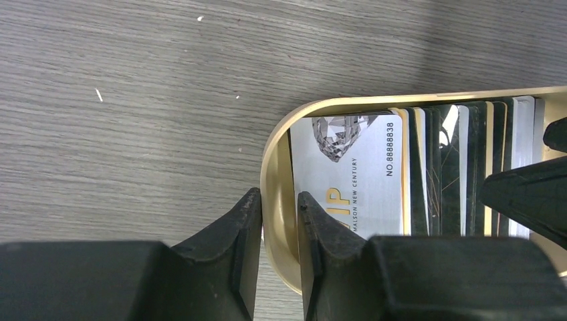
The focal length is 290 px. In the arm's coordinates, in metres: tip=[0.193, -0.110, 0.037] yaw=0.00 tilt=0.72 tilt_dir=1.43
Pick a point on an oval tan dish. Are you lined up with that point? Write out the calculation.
Oval tan dish: at (276, 177)
Where the gripper would land if it went straight down: (278, 195)
Gap right in the image ≈ 0.000 m
Gap up in the image ≈ 0.009 m
Image right, in the arm's axes = (cos(yaw), sin(yaw)) = (cos(0.00), sin(0.00)) = (1.000, 0.000)
Image up, in the arm's axes = (-sin(yaw), cos(yaw)) = (0.000, 1.000)
Move = gap right × image right + gap up × image up = 0.000 × (1.000, 0.000) + 0.009 × (0.000, 1.000) = (0.000, 0.009) m
New position = tip + move = (0.193, -0.110) + (0.000, 0.009) = (0.193, -0.101) m
Length of the move = √(0.000² + 0.009²) = 0.009 m
Lined up (within 0.02 m)? 0.009 < 0.02, so yes
